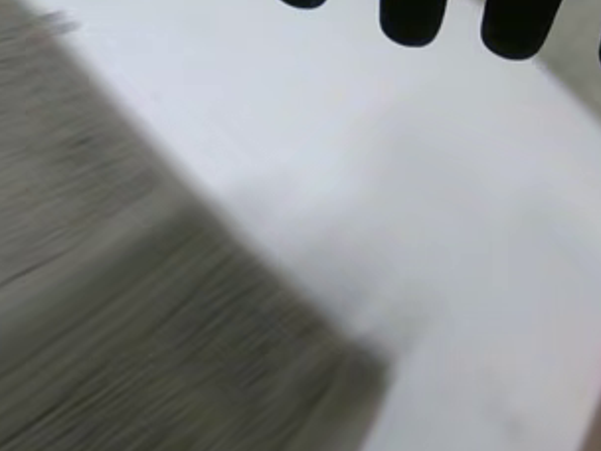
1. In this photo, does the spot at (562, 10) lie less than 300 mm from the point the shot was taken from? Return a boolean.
False
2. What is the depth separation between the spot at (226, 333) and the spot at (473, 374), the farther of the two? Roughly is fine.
Approx. 59 mm
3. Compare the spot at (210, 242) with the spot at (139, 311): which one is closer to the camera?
The spot at (139, 311)
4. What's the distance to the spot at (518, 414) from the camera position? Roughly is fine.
Approx. 310 mm
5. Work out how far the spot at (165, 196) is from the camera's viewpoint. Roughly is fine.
Approx. 276 mm
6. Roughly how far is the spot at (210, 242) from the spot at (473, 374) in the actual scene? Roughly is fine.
Approx. 119 mm
